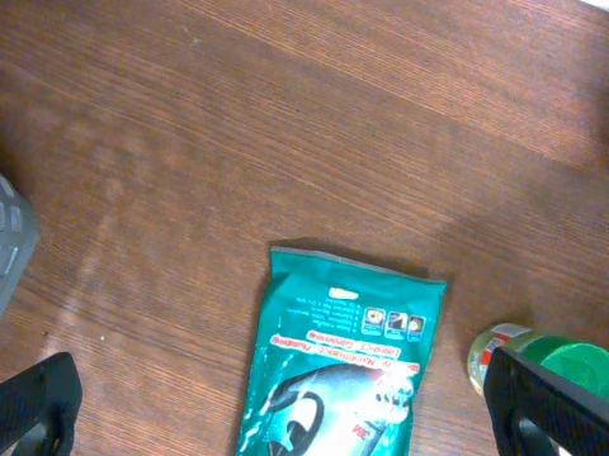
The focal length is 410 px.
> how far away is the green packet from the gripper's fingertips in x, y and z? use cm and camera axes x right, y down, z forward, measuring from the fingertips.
[5.0, 3.0, 21.6]
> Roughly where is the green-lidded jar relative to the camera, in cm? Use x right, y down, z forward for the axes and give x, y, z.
[18.0, 8.2, 25.6]
